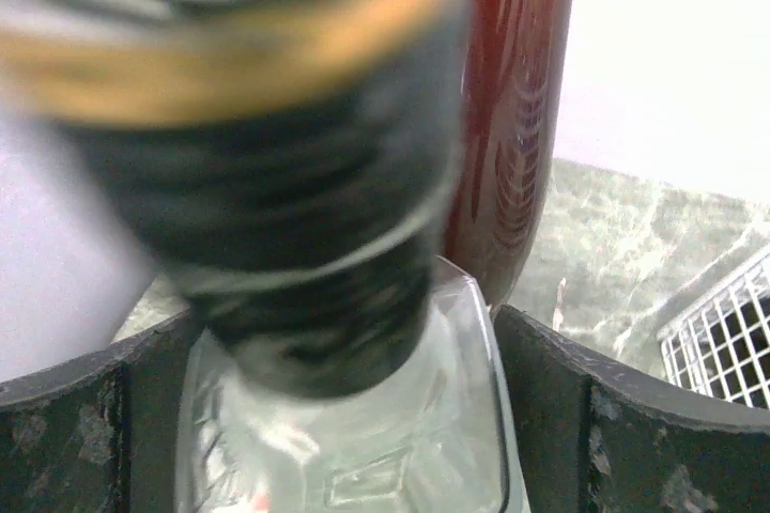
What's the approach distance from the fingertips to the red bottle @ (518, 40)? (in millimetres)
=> 33 millimetres
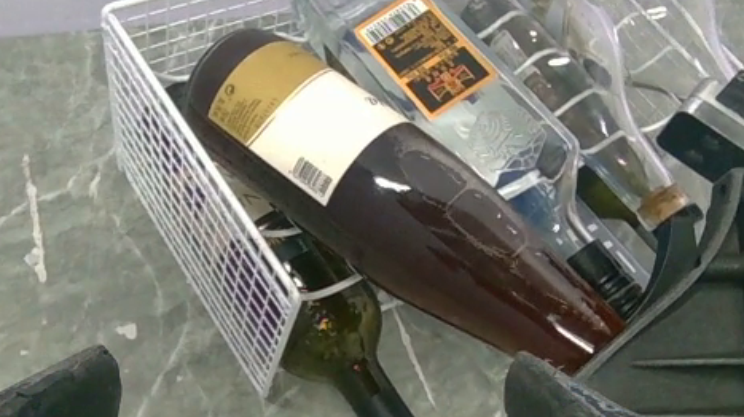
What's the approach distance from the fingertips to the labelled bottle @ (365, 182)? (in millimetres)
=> 147 millimetres
